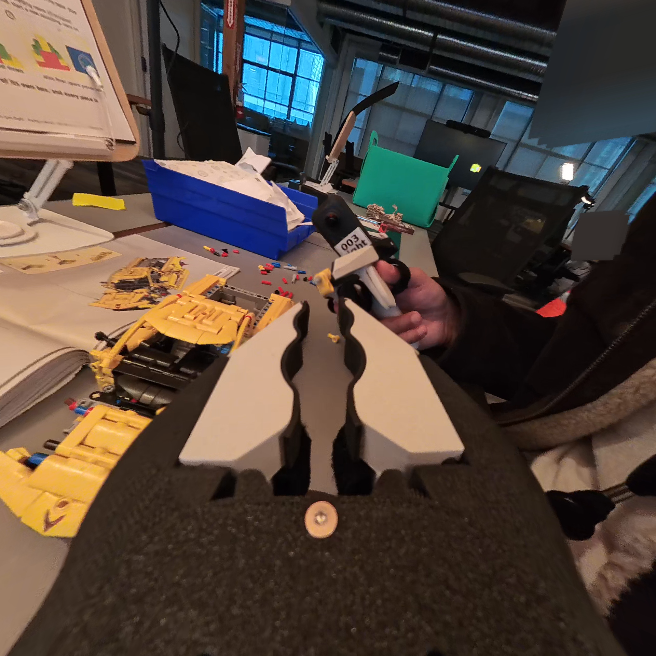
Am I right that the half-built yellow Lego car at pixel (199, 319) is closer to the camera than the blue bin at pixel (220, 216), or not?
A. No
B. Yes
B. Yes
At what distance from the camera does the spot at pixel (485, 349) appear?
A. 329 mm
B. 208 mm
A. 329 mm
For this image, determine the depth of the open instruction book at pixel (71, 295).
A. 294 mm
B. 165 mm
A. 294 mm
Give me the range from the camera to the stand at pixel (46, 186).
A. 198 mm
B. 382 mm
B. 382 mm
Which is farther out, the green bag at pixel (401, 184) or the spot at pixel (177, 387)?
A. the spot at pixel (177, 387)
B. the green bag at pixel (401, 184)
B. the green bag at pixel (401, 184)
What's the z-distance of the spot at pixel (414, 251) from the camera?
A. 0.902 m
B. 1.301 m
A. 0.902 m
